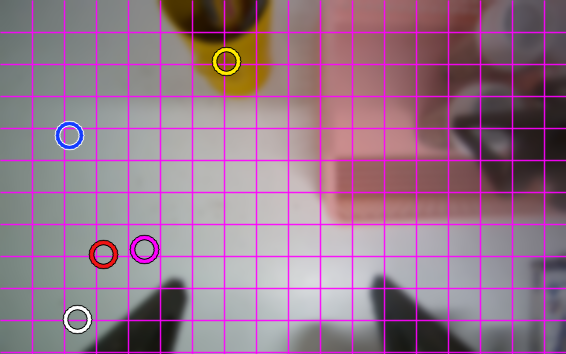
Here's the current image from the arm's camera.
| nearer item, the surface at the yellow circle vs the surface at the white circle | the surface at the yellow circle |
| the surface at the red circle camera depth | 10.1 inches |
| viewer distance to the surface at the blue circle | 9.9 inches |
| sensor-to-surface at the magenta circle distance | 10.2 inches |
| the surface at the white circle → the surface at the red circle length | 3.4 inches |
